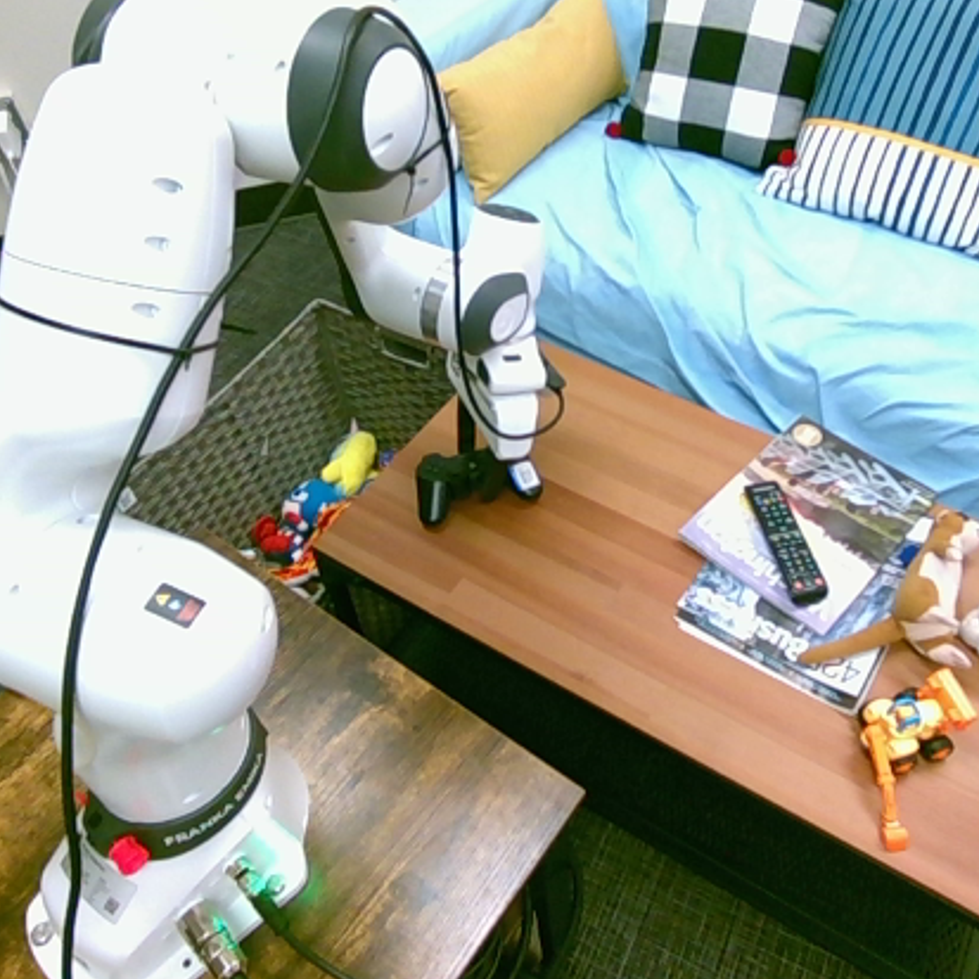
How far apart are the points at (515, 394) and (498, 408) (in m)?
0.02
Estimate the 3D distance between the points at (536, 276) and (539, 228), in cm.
5.0
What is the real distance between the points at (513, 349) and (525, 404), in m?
0.06
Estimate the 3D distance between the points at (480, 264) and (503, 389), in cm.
14.6
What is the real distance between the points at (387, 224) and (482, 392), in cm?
34.9
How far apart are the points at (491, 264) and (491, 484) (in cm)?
29.7
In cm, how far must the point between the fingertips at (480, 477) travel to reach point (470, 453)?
4.1
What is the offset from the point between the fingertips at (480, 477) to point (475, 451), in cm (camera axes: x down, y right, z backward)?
-3.2, -0.8, -2.7
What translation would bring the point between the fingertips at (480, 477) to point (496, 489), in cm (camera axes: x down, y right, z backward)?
1.2, 2.4, 4.6
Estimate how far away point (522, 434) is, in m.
1.06
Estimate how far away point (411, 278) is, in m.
0.96
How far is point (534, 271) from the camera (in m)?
1.03
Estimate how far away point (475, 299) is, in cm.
93.8
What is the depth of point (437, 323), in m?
0.95
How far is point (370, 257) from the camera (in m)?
0.93
